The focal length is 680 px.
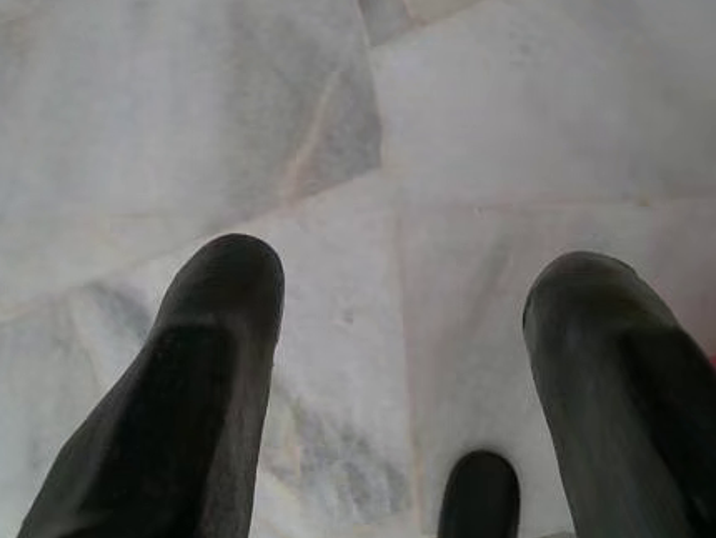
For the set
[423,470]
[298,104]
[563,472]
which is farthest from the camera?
[298,104]

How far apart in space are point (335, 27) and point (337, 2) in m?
0.029

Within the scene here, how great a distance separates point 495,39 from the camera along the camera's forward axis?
69.2 cm

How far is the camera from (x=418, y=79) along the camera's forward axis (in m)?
0.692

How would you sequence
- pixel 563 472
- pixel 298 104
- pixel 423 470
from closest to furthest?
1. pixel 563 472
2. pixel 423 470
3. pixel 298 104

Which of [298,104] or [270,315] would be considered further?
[298,104]

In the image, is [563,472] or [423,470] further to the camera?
[423,470]

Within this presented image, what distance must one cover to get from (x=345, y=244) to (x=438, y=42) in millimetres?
231

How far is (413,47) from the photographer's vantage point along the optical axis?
0.698 meters

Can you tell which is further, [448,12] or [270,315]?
[448,12]

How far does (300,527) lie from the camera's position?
63.7 cm

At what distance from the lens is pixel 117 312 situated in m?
0.682

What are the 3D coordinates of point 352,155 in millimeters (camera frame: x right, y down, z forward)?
(-6, -114, 686)

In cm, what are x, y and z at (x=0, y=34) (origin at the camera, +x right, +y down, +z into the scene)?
(-40.1, -26.4, 75.4)

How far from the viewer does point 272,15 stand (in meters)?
0.717

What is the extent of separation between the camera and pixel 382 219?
2.210 feet

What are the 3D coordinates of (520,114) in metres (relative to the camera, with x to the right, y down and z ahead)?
(0.163, -0.155, 0.678)

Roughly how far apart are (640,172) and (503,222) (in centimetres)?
14.3

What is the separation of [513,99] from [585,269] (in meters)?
0.624

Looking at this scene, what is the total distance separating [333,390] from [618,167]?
0.353 m

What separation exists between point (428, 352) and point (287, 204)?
203 mm

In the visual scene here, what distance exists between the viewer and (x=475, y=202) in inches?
26.31

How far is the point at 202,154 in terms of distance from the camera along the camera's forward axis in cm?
70.0
